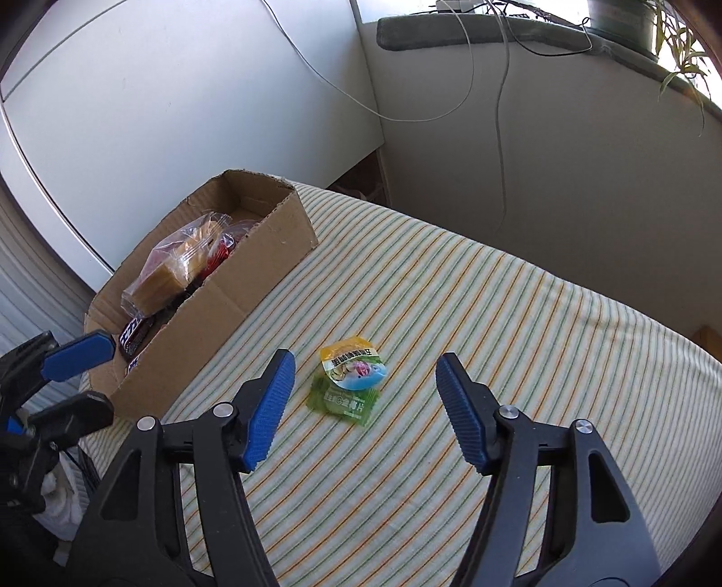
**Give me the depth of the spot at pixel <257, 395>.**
The depth is 82 millimetres.

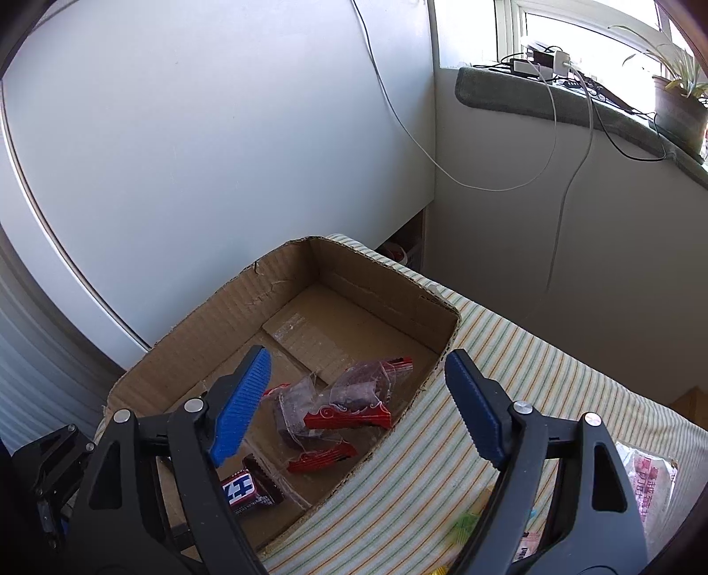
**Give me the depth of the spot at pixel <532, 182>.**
The depth is 403 millimetres.

